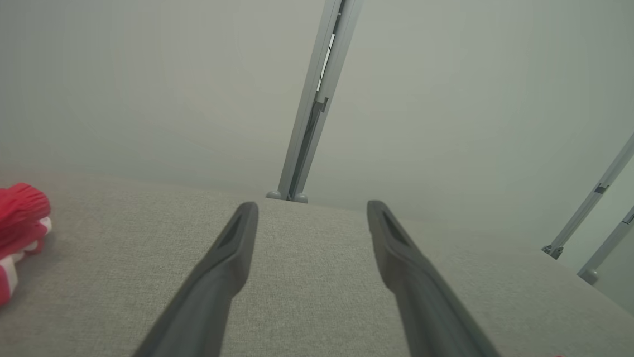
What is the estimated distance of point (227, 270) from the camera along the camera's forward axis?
7.5 centimetres

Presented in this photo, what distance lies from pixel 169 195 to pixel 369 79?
49.6 cm

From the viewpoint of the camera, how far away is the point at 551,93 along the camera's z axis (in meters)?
0.73

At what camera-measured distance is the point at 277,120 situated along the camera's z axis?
63.9cm

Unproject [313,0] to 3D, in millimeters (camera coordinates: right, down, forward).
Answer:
(-7, -352, 551)

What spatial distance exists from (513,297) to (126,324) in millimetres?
422

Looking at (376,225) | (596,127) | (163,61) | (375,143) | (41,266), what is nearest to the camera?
(376,225)

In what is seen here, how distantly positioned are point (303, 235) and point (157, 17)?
0.50 metres

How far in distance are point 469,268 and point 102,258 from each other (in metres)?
0.43

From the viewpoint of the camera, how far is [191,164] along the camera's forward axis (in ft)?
2.12

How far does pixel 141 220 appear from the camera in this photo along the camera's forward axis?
0.944 ft

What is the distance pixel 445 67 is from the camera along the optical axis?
0.66 metres

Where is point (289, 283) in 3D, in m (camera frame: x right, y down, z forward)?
(-0.026, 0.099, 0.257)

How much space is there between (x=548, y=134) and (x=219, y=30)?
2.985ft

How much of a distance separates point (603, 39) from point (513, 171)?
0.40 m

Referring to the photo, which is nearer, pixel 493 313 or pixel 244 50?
pixel 493 313

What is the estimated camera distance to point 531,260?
0.48m

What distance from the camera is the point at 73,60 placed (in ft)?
1.69

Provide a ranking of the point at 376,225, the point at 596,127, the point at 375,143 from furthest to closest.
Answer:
1. the point at 596,127
2. the point at 375,143
3. the point at 376,225

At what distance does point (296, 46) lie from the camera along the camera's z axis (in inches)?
22.89

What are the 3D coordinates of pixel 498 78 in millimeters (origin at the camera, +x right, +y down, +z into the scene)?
(457, -252, 689)

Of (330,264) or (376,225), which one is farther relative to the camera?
(330,264)
